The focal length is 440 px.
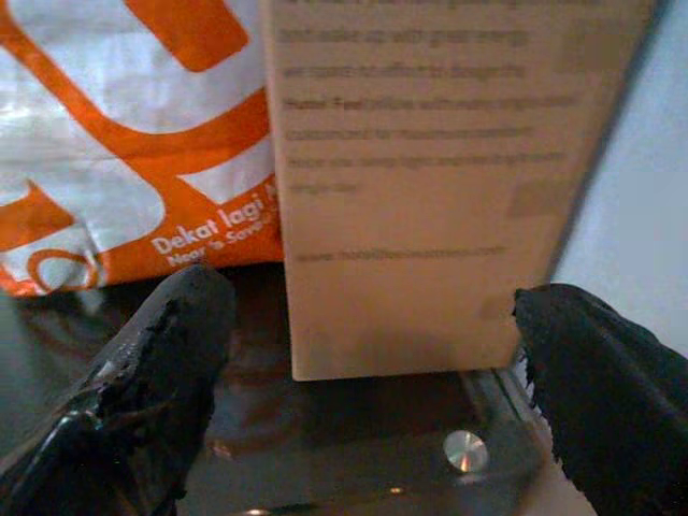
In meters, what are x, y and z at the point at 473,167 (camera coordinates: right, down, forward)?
(0.081, -0.053, 0.266)

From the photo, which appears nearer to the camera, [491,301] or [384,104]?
[384,104]

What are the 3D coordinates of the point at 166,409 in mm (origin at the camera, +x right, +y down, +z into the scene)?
(-27, 24, 67)

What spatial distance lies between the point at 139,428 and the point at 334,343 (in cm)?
30.4

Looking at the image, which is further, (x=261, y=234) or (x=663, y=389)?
(x=261, y=234)

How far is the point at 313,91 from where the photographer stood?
0.764ft

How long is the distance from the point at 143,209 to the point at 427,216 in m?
0.26

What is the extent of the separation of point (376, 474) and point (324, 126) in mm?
271

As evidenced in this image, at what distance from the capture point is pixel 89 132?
13.54 inches

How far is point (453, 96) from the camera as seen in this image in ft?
0.78

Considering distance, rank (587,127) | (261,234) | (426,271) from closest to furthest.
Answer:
(587,127) → (426,271) → (261,234)

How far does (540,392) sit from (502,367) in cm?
32.3

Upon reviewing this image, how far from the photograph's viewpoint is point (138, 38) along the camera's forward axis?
1.010 feet

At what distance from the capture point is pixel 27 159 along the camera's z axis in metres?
0.35

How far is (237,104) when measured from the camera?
1.154 feet

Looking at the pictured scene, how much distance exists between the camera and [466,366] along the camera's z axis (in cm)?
39.3

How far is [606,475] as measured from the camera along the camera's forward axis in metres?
0.07

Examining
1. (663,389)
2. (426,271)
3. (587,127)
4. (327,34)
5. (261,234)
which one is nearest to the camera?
(663,389)

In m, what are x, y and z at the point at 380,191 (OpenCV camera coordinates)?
(0.023, -0.038, 0.272)

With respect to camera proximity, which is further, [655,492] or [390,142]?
[390,142]

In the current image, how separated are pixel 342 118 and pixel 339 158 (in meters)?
0.02

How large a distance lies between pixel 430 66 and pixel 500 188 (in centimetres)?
9.4

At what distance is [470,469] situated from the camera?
1.191 ft
